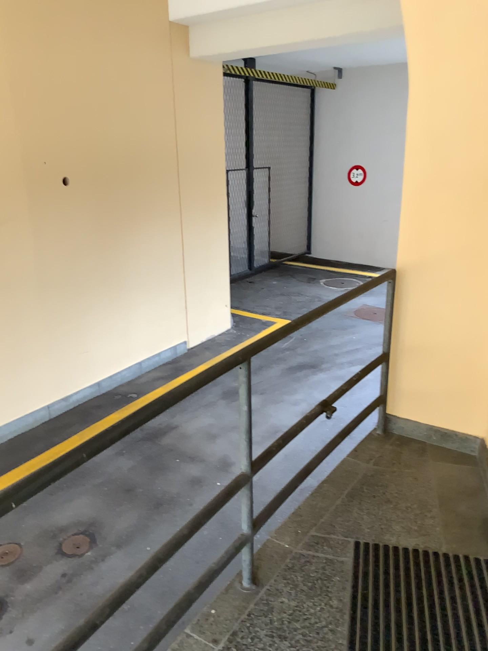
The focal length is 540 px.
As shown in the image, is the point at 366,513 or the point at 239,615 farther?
the point at 366,513

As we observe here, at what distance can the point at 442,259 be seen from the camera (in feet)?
8.77

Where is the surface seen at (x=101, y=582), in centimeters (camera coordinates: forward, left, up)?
(315, 83, -155)

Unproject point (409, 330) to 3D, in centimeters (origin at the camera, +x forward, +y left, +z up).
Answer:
(287, -89, -7)

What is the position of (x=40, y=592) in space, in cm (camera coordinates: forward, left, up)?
(312, 117, -159)

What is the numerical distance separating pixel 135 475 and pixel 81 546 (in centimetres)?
75

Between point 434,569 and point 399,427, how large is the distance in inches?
43.0

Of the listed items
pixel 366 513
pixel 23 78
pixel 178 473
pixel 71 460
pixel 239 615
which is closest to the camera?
pixel 71 460

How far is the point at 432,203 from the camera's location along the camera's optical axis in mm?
2627

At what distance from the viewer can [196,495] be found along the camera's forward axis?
13.0 feet

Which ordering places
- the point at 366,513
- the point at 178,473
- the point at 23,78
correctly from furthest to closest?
1. the point at 23,78
2. the point at 178,473
3. the point at 366,513

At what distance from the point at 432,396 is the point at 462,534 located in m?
0.84

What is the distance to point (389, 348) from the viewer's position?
9.70ft

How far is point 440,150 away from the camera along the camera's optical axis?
2.54 m

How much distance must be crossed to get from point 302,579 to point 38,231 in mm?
3939

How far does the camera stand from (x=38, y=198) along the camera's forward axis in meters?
4.82

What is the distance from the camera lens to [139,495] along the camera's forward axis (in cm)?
395

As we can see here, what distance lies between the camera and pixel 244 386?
183 cm

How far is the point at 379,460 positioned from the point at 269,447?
3.43ft

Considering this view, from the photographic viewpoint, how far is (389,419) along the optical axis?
122 inches

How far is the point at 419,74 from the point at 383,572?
217 centimetres

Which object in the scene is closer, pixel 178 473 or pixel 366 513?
pixel 366 513
